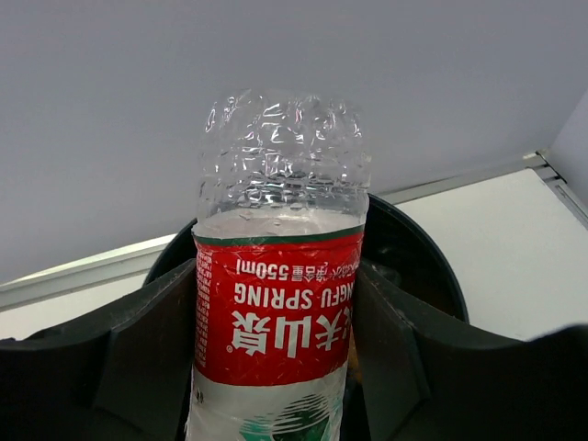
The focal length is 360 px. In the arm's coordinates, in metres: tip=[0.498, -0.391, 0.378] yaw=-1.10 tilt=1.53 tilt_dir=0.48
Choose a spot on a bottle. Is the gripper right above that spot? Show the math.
Bottle: pixel (278, 230)
Where the gripper would land: (277, 266)
Offset right in the image ≈ 0.005 m
Offset up in the image ≈ -0.010 m (measured parallel to the ground, though from here the point appears above the landing spot)
Image right, in the arm's axes = (cos(yaw), sin(yaw)) = (cos(-1.10), sin(-1.10)) = (0.454, -0.891)
Image up, in the arm's axes = (-sin(yaw), cos(yaw)) = (0.891, 0.454)
Move = offset right × image right + offset up × image up = 0.005 × (0.454, -0.891) + (-0.010) × (0.891, 0.454) = (-0.007, -0.009) m
Target = tip + move = (0.498, -0.391) + (-0.007, -0.009) = (0.491, -0.400) m
Distance to move = √((-0.007)² + (-0.009)²) = 0.011 m
Lined up (within 0.02 m)? 0.011 < 0.02, so yes
